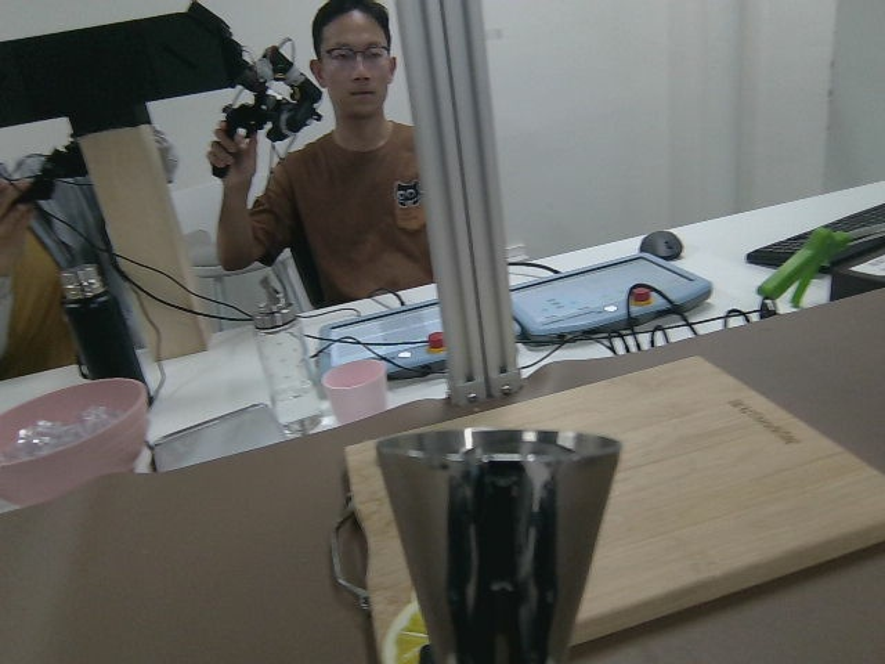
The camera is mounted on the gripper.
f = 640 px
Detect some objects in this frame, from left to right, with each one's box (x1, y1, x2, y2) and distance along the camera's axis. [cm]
pink bowl: [0, 378, 148, 506], 71.3 cm
black bottle: [61, 264, 147, 387], 88.9 cm
clear glass bottle: [253, 278, 322, 436], 77.7 cm
pink plastic cup: [322, 360, 387, 425], 73.3 cm
wooden cutting board: [346, 358, 885, 647], 41.6 cm
black computer mouse: [639, 231, 683, 260], 121.7 cm
green plastic tool: [758, 227, 856, 307], 87.0 cm

